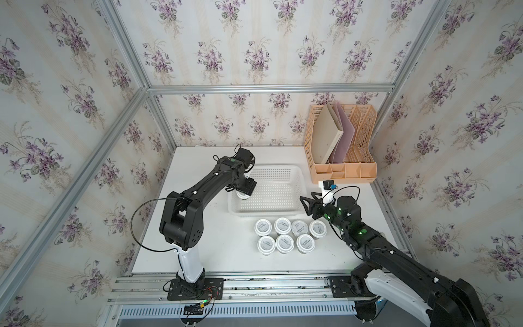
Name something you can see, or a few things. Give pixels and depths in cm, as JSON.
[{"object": "peach plastic file organizer", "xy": [337, 138], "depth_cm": 90.1}, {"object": "aluminium mounting rail", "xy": [372, 290], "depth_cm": 62.2}, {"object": "beige folder", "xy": [327, 126], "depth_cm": 99.4}, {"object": "purple folder", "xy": [338, 153], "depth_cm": 105.4}]
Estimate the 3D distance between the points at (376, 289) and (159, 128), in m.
1.198
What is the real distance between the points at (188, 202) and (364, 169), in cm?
92.9
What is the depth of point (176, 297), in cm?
72.5
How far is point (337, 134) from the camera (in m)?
0.887
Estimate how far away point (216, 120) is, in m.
1.147
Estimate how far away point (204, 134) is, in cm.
121.1
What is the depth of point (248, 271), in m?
0.793
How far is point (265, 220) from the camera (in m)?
0.846
